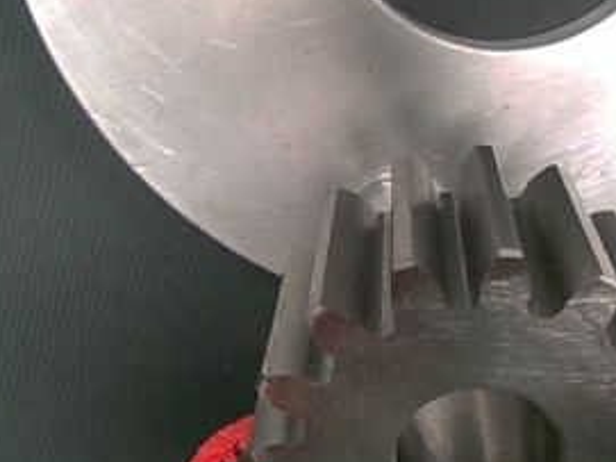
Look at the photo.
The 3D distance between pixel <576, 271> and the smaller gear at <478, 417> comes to 21 millimeters.
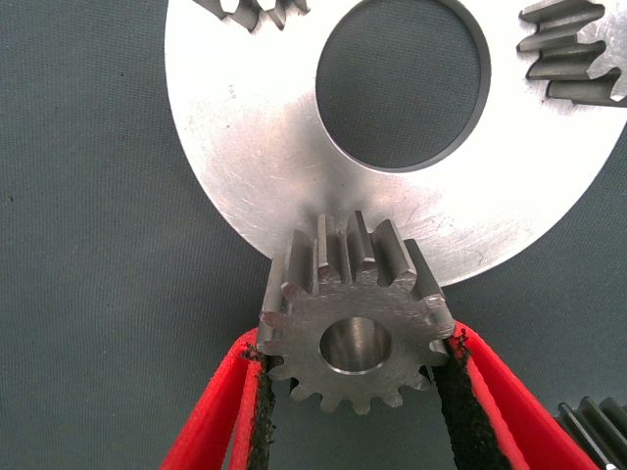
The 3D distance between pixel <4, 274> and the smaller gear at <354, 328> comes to 135 millimeters.
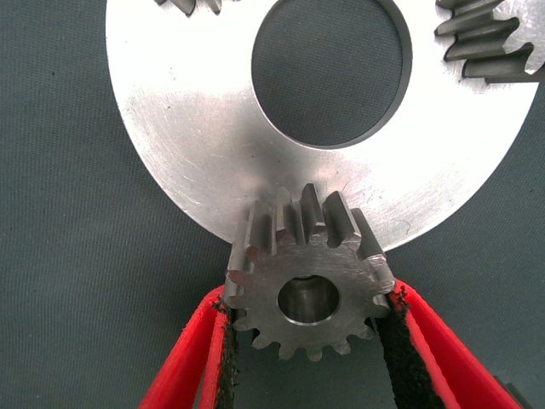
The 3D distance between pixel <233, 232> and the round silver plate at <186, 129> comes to 39 millimeters.
